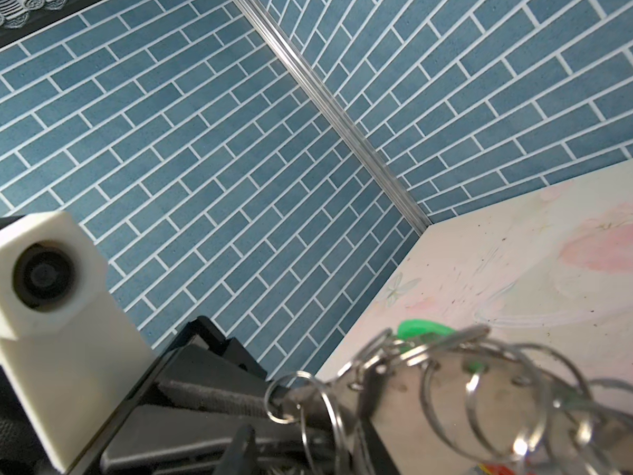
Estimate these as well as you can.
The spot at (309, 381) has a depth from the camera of 9.7 centimetres.
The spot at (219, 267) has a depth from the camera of 72.9 centimetres.
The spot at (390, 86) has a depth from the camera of 75.1 centimetres.
